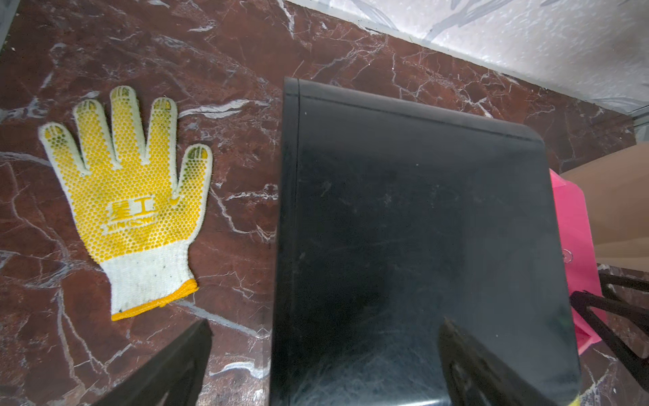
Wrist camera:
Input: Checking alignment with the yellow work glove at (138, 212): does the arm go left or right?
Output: left
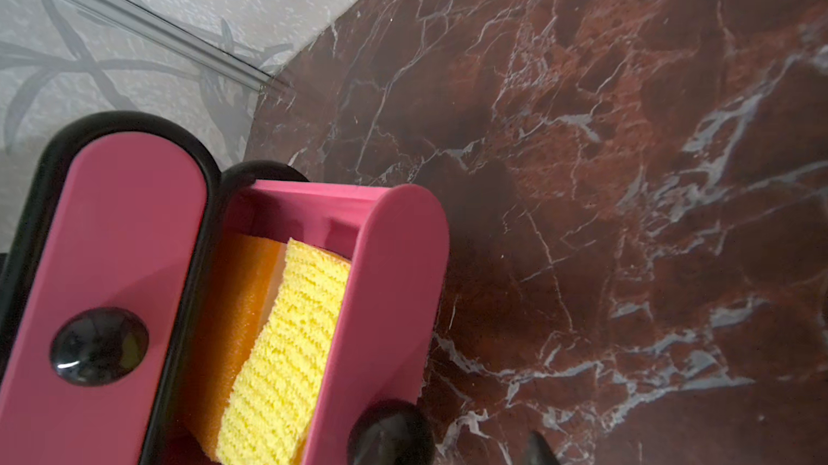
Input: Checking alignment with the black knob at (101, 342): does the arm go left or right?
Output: left
